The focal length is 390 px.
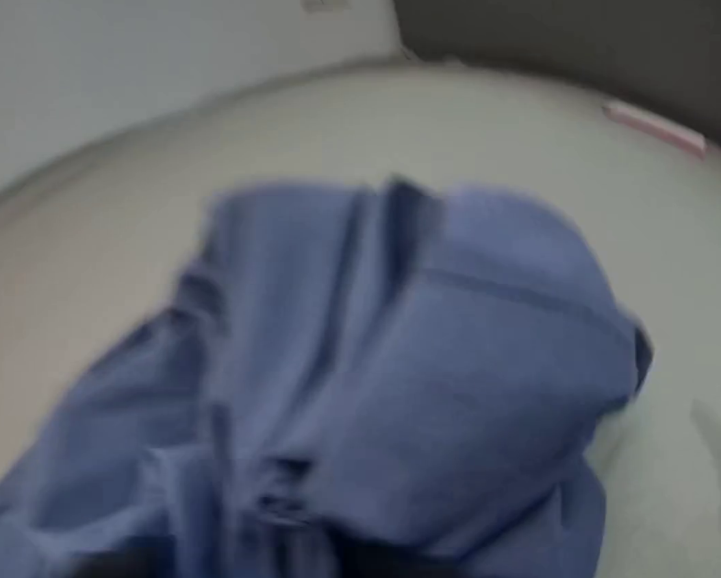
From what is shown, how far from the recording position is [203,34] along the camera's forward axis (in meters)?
0.917

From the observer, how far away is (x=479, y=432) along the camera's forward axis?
8.7 centimetres

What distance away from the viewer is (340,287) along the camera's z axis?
0.431 feet

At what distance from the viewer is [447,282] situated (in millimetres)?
108

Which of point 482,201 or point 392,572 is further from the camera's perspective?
point 482,201

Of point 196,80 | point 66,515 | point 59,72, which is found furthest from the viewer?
point 196,80

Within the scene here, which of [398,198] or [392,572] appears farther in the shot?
[398,198]

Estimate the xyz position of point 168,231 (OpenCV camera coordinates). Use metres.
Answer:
(-0.173, -0.060, 0.332)

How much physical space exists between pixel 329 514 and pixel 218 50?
121.9 cm

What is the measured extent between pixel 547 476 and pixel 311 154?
16.41 inches

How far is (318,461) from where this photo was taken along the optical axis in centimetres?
8.7

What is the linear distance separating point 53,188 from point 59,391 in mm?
663

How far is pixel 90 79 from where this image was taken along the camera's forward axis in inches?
30.80

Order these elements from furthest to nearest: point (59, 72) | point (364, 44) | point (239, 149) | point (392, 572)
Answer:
point (364, 44)
point (59, 72)
point (239, 149)
point (392, 572)

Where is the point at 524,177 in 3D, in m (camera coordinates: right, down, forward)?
(0.161, -0.110, 0.357)

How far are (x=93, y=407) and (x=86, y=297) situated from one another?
18.2 cm

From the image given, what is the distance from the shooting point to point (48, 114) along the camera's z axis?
0.747 m

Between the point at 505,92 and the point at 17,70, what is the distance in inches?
43.99

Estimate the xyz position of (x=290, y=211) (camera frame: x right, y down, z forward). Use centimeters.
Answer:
(-2.7, -3.2, 15.5)

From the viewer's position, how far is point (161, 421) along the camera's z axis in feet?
0.430

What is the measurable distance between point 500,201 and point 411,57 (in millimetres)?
1358

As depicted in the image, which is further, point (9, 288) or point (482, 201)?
point (9, 288)

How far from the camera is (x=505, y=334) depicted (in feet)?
0.321
